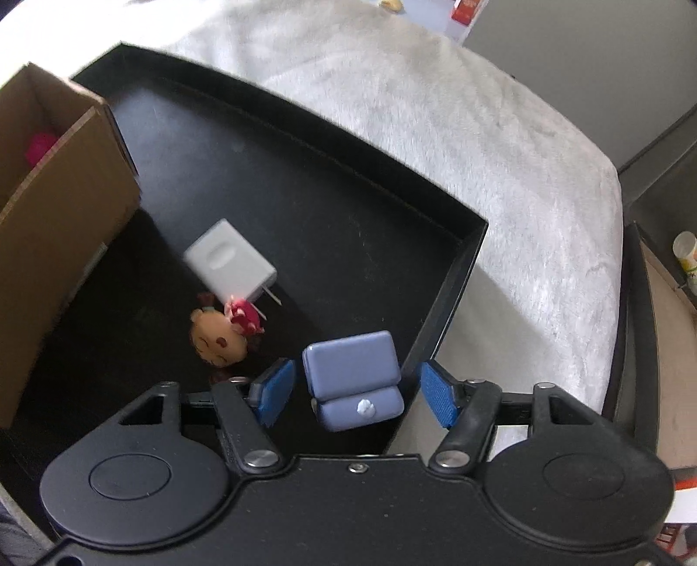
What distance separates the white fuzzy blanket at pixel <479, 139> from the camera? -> about 12.3 in
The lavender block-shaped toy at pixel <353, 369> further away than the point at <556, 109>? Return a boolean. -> false
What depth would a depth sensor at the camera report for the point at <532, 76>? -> about 41.3 in
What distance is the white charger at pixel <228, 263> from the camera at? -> about 7.1 in
